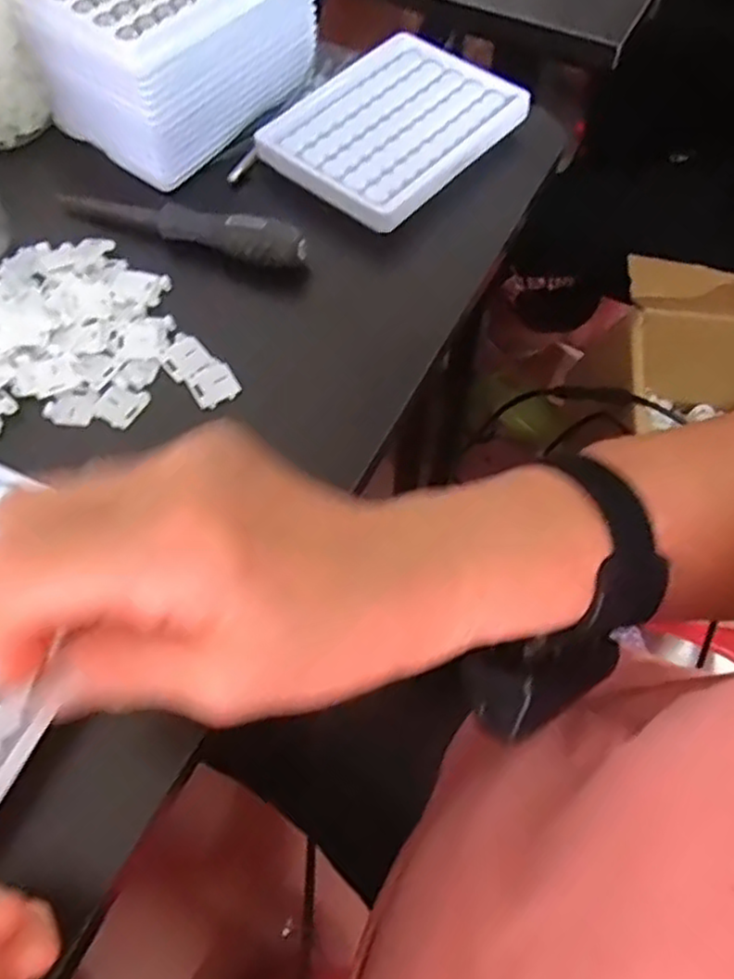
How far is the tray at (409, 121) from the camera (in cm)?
39.4
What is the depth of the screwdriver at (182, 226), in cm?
36.8
